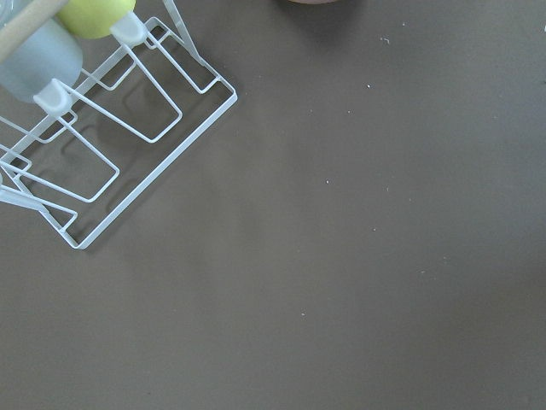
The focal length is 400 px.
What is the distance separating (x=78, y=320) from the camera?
393 millimetres

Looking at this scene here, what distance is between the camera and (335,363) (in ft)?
1.218

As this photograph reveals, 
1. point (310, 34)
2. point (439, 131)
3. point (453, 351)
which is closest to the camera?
point (453, 351)

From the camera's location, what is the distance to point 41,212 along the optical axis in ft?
1.335

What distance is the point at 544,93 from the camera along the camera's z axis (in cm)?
40.0

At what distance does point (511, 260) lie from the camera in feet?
1.234

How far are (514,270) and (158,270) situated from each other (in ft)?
1.128

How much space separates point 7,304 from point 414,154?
1.437 feet

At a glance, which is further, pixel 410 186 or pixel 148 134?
pixel 148 134

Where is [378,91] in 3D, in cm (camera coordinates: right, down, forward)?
(10.9, -12.0, 41.1)

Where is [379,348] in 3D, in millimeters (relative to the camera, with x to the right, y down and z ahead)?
(99, 131, 371)

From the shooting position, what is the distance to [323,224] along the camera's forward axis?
39.3 cm

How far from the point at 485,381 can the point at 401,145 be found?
0.766 feet

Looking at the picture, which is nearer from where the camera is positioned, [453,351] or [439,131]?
[453,351]

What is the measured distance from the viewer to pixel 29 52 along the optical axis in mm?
298

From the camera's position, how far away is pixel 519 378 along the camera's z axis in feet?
1.177

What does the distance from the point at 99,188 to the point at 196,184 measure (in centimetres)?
10.2

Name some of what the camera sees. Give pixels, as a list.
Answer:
- wire rack (103, 154)
